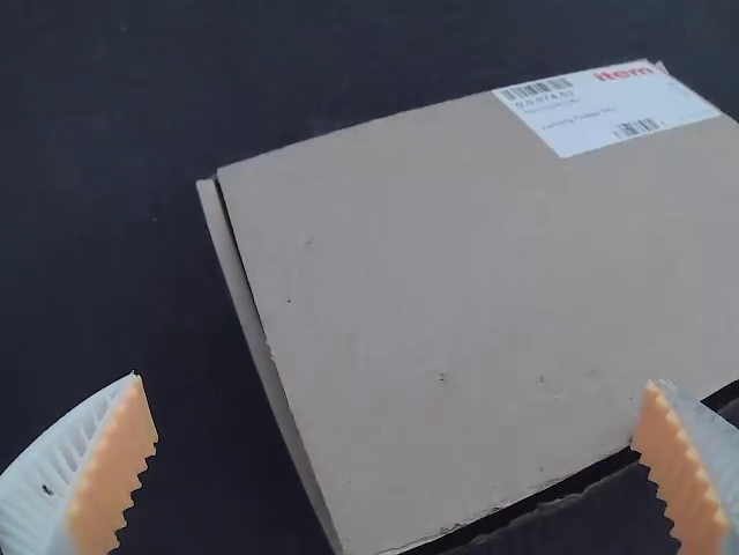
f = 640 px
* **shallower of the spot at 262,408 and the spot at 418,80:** the spot at 262,408
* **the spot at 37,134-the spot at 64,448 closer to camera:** the spot at 64,448
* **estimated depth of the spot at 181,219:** 27 centimetres
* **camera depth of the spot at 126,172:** 27 centimetres
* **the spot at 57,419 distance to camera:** 24 centimetres
